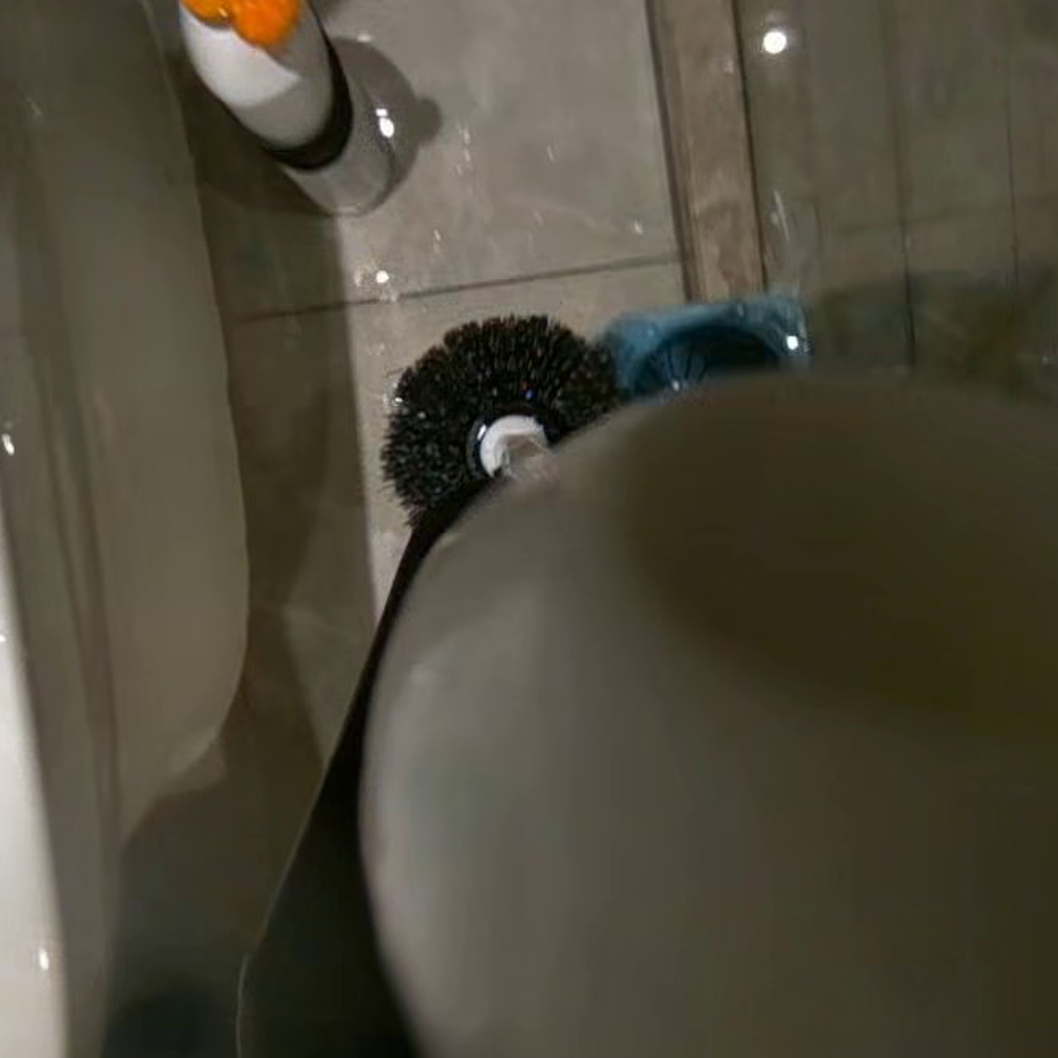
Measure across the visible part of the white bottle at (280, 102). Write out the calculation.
Actual size ≈ 5.5 cm
Opposite edges: (243, 125), (341, 66)
Size in pixels = sqrt((341 - 243)^2 + (125 - 66)^2) = 114 px
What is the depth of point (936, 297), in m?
0.610
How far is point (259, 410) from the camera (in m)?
0.685
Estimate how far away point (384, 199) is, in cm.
65.7
